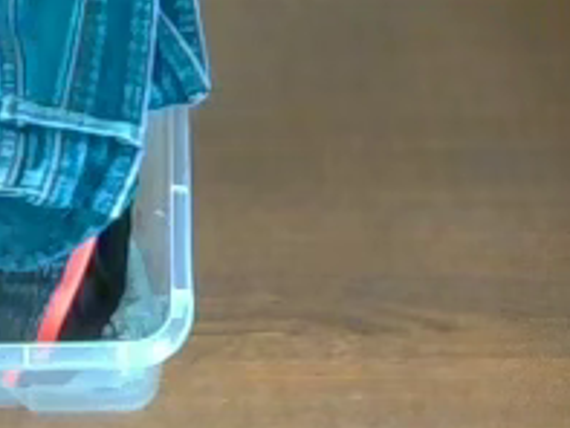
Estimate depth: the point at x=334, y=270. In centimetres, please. about 59.9 cm
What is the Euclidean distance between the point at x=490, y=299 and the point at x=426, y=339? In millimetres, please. about 51 mm
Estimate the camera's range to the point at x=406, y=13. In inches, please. about 28.1 in
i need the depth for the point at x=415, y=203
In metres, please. about 0.630 m
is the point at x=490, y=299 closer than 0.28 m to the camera nope
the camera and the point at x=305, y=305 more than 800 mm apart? nope
